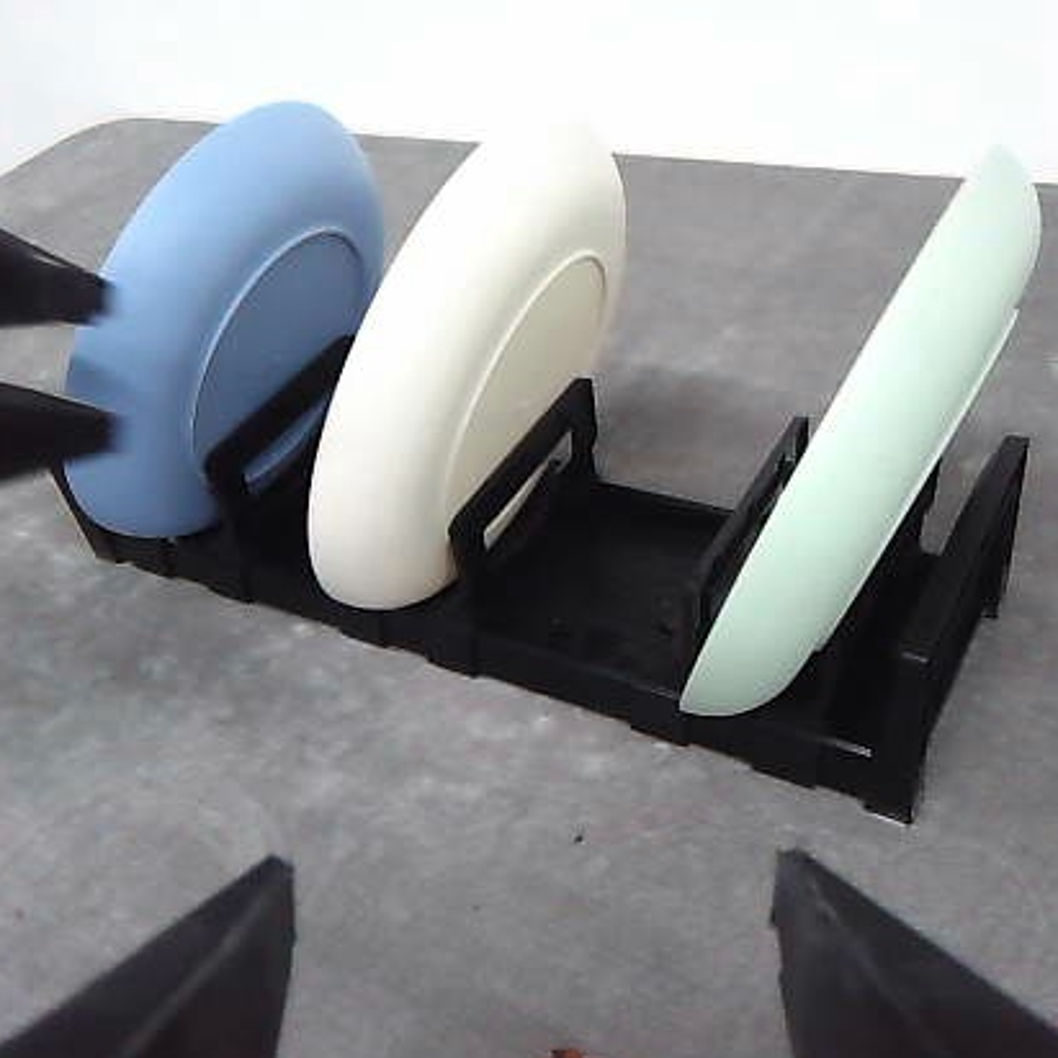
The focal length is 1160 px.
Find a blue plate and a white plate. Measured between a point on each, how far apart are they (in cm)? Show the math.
Blue plate: at (245, 263), depth ≈ 42.5 cm
White plate: at (492, 307), depth ≈ 36.0 cm
Difference across the image ≈ 9.8 cm
Depth difference = 42.5 - 36.0 = 6.5 cm
Straight-line distance = √(difference across the image² + depth difference²) = √(9.8² + 6.5²) = 11.8 cm
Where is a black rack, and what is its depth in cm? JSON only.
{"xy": [590, 606], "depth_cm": 48.1}
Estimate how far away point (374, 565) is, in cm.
39.6
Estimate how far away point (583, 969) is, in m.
0.371
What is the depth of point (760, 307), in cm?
63.3
